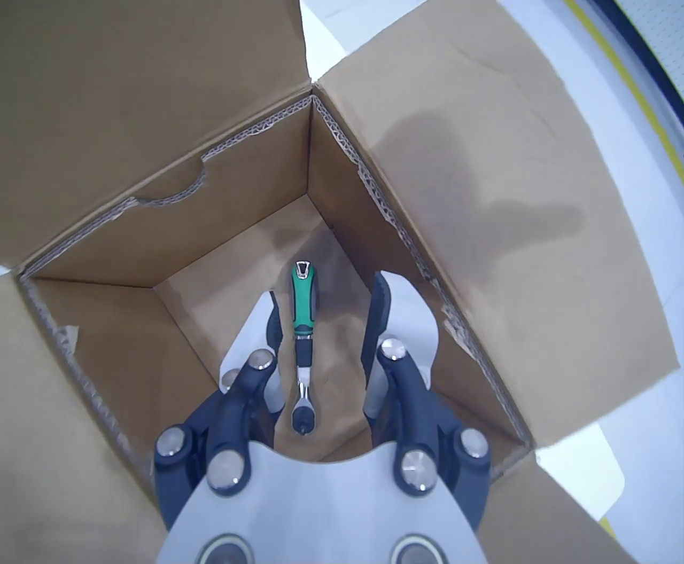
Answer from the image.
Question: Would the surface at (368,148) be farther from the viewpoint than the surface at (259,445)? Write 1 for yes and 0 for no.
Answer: 1

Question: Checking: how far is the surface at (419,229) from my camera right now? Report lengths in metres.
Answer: 0.164 meters

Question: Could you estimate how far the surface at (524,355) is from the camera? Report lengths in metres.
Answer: 0.164 meters

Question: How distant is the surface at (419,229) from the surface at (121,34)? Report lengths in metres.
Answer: 0.172 meters

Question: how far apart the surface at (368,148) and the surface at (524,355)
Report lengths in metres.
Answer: 0.170 meters

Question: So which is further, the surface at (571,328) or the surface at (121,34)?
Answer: The surface at (571,328)

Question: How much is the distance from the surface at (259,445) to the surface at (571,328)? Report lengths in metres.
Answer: 0.198 meters

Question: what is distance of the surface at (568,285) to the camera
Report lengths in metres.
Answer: 0.155 meters

